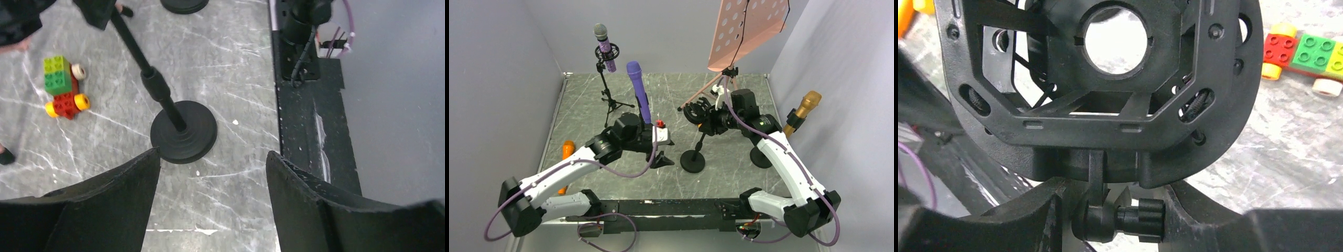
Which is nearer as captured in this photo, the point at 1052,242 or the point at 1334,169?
the point at 1052,242

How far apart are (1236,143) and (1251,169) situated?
37mm

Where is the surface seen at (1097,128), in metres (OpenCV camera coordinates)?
(-0.007, 0.001, 0.087)

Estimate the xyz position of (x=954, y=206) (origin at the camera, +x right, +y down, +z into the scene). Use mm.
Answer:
(-299, 144, 492)

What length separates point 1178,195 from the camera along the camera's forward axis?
87mm

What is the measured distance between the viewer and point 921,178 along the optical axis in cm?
52.2

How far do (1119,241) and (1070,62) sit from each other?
12.84 inches

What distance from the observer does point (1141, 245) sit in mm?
378

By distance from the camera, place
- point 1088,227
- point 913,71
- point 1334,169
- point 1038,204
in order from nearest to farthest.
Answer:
1. point 1038,204
2. point 1088,227
3. point 913,71
4. point 1334,169

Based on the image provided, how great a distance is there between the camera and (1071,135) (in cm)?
8.9

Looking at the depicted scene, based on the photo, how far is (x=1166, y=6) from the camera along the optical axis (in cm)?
11.4

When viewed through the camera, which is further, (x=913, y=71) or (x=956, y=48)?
(x=913, y=71)

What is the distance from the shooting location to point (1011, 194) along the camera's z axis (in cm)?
45.4

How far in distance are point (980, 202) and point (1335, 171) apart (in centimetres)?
52.6

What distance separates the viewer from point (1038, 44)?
0.126 meters

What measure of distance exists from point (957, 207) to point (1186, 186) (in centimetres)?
52.0

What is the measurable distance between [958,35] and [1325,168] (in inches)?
14.70

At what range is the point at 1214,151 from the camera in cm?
9.1

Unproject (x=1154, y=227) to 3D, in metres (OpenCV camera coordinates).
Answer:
(0.013, 0.039, 0.104)

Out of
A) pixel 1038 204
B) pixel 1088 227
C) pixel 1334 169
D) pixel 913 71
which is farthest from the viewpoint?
pixel 1334 169

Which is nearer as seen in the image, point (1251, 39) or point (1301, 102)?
point (1251, 39)

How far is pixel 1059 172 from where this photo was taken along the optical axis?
0.360ft

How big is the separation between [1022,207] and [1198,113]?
58mm
